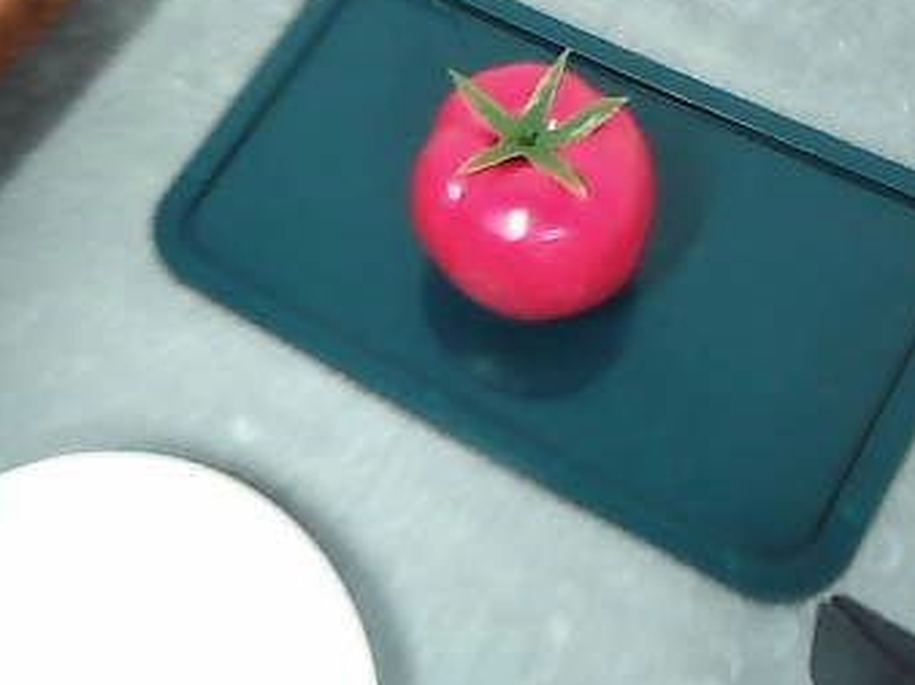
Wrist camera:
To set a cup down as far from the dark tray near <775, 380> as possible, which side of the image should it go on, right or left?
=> Left
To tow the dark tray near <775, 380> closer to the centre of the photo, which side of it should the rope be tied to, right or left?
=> Left
